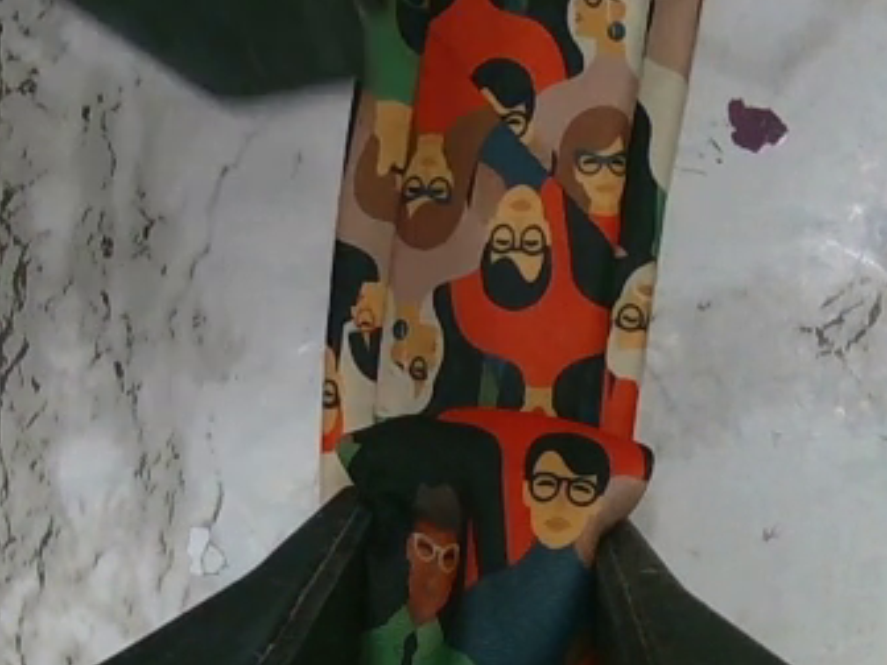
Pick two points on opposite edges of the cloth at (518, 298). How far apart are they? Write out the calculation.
True span ≈ 4.8 cm
Opposite edges: (332, 272), (651, 317)
Apparent span = √((651 − 332)² + (317 − 272)²) = 322 px
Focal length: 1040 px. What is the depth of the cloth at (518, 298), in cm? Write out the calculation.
Distance from the camera = focal length × true span / apparent span = 1040 × 4.8 / 322 = 15.5 cm
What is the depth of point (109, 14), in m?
0.075
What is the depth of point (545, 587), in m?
0.121
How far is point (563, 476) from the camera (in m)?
0.126
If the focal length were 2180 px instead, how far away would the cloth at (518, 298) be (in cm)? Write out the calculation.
Distance from the camera = focal length × true span / apparent span = 2180 × 4.8 / 322 = 32.5 cm
